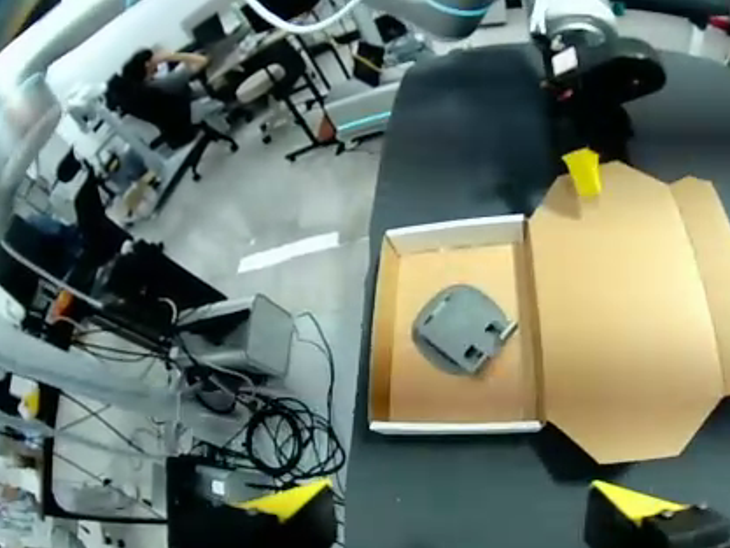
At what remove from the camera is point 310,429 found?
1.060 metres

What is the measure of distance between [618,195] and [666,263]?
0.078m

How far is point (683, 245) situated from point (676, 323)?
69 millimetres

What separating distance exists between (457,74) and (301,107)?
7.121ft

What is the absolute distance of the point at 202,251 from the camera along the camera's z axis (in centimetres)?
207.9

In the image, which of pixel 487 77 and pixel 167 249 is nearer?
pixel 487 77

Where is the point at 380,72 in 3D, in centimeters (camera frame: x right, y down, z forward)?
(1.5, -93.8, 152.5)

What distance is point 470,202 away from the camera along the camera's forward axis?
1.361ft

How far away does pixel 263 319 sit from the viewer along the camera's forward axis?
115.3 centimetres

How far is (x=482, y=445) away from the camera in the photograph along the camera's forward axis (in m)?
0.278

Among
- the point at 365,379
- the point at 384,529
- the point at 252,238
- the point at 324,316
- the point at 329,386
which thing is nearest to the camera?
the point at 384,529

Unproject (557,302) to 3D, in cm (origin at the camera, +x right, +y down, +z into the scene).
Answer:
(15.5, 1.9, 26.8)

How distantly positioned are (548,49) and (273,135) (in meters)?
2.402

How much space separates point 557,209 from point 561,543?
0.300 m

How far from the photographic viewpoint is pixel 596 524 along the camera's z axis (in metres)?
0.069

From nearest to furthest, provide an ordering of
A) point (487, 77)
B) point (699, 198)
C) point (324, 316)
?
point (699, 198) → point (487, 77) → point (324, 316)

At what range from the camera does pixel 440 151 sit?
481 mm

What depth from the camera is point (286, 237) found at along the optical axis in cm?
174.2

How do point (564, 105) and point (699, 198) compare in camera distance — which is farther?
point (564, 105)

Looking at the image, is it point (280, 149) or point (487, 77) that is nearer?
point (487, 77)

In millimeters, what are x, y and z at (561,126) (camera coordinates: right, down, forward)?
(251, -217, 427)

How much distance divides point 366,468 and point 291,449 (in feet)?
2.781

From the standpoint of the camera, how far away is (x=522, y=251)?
0.350 m
